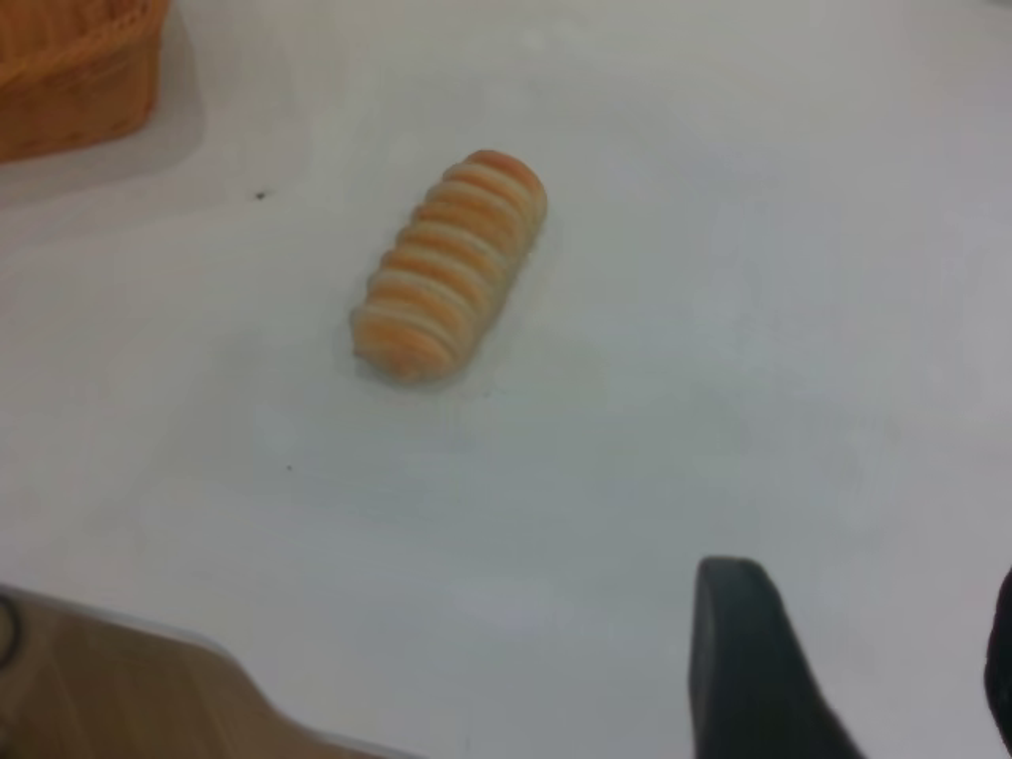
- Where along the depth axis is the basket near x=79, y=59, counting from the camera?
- approx. 47.7 cm
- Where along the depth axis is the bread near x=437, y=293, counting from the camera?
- approx. 46.9 cm
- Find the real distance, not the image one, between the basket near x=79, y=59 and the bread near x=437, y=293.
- approx. 21.0 cm
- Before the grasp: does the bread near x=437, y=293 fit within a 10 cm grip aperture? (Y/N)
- Y
